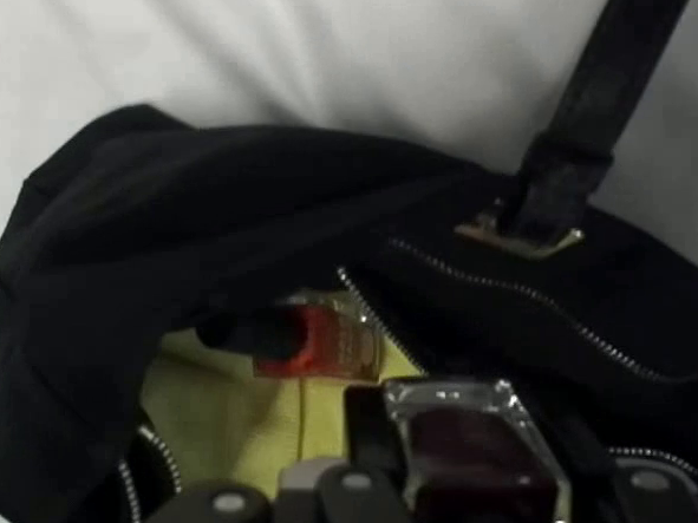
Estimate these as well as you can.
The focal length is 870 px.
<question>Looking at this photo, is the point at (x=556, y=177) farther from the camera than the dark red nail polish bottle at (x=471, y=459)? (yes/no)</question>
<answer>Yes</answer>
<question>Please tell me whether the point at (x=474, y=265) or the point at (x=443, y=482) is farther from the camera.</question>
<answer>The point at (x=474, y=265) is farther.</answer>
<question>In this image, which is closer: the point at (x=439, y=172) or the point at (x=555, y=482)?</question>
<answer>The point at (x=555, y=482) is nearer.</answer>
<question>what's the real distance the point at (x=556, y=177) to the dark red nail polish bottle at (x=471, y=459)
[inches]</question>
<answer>My estimate is 3.3in.</answer>
